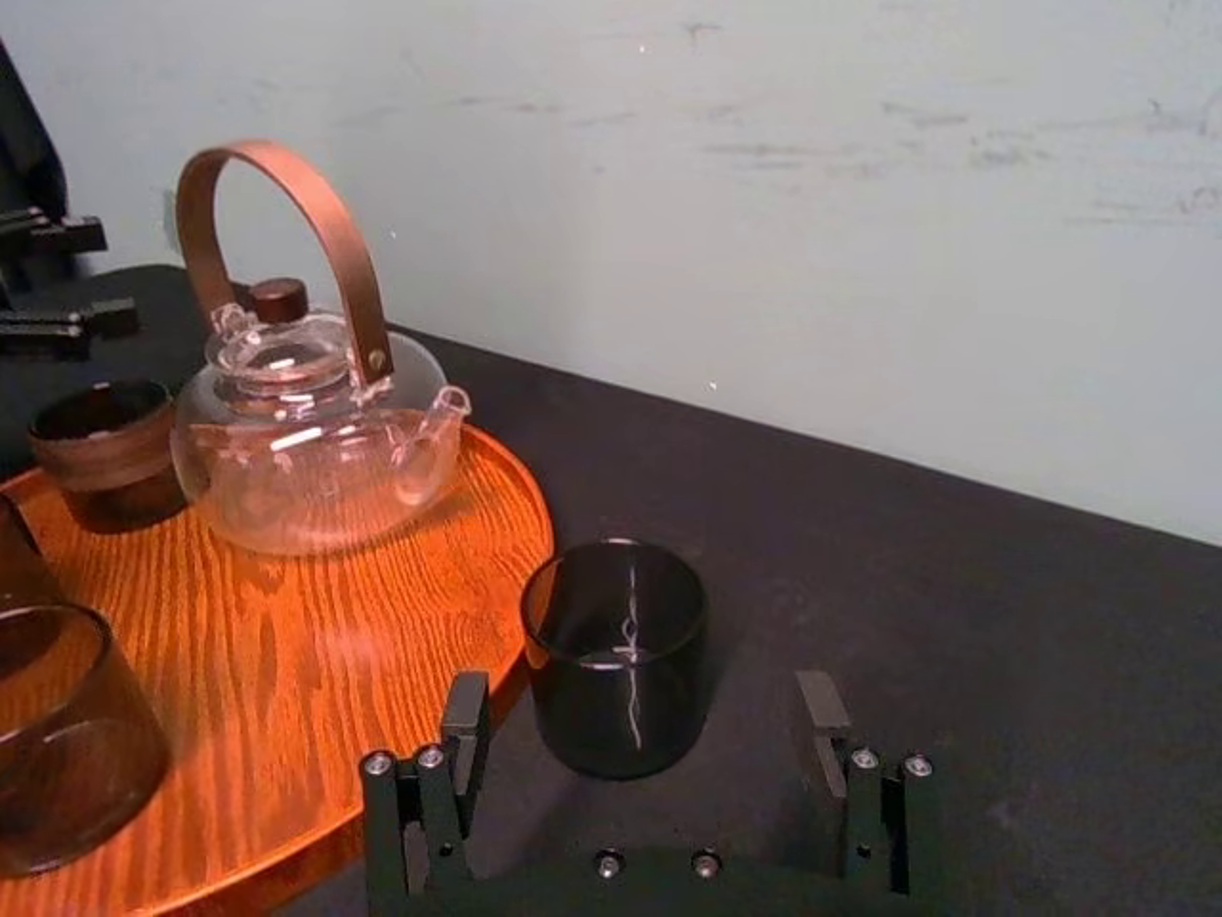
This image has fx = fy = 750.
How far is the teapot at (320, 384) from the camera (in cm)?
34.1
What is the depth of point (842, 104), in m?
0.373
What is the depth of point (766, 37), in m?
0.378
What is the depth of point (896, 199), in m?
0.379
